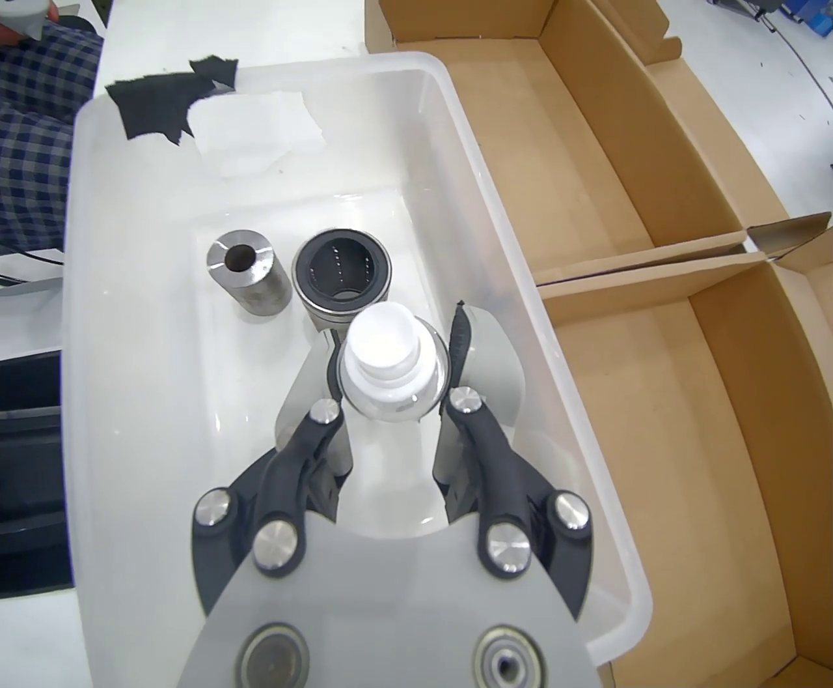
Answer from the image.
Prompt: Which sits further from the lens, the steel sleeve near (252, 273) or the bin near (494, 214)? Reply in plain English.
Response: Comparing the steel sleeve near (252, 273) and the bin near (494, 214), the more distant object is the steel sleeve.

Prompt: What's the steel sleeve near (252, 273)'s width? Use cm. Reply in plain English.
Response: The real-world width of the steel sleeve near (252, 273) is close to 3.6 cm.

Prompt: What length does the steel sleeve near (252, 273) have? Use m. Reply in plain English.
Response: At full length, the steel sleeve near (252, 273) measures close to 0.057 m.

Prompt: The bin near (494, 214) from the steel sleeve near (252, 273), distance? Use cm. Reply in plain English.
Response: The estimated distance from the steel sleeve near (252, 273) to the bin near (494, 214) is 13.5 cm.

